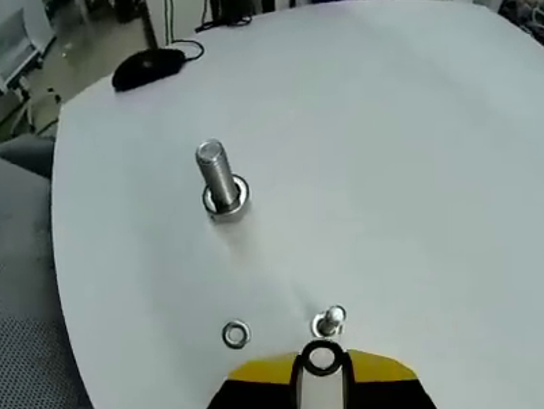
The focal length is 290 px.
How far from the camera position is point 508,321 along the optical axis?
0.155 metres

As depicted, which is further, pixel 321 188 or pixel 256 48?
pixel 256 48

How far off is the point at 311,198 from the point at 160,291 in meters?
0.140

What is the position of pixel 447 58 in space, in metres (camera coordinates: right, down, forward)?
(0.268, -0.242, 0.352)

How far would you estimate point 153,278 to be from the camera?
8.03 inches

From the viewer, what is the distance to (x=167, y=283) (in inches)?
7.91

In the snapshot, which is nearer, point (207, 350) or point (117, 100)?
point (207, 350)

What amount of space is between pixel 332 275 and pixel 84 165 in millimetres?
293

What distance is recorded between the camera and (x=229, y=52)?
0.370 metres

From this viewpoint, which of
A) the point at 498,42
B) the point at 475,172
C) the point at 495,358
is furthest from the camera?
the point at 498,42

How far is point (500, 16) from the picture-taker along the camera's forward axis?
0.566 metres

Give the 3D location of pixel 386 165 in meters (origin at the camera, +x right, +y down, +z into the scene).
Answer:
(0.101, -0.036, 0.241)

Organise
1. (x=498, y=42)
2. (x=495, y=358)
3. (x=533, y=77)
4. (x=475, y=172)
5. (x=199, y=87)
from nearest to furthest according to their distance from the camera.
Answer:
1. (x=495, y=358)
2. (x=475, y=172)
3. (x=199, y=87)
4. (x=533, y=77)
5. (x=498, y=42)

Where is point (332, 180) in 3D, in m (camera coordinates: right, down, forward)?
(0.050, -0.020, 0.236)

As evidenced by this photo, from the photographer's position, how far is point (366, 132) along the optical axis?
0.867 ft

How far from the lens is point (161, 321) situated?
18.6 cm

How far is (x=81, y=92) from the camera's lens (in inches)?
14.88

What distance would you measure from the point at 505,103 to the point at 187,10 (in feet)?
6.542

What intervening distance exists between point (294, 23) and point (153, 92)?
0.842 ft

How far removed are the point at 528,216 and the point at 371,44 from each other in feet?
1.061

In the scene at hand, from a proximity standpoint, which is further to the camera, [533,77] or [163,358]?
[533,77]

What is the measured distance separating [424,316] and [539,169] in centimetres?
25.4

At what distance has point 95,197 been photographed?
253 millimetres
